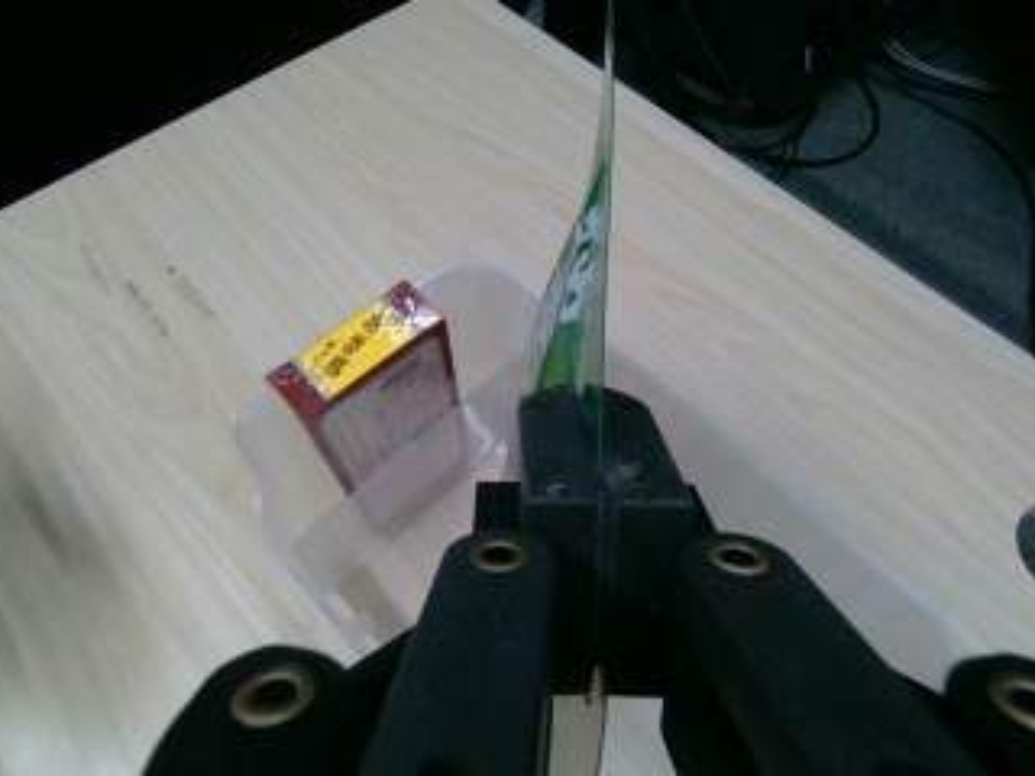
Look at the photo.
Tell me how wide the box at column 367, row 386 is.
It's about 2.2 inches across.

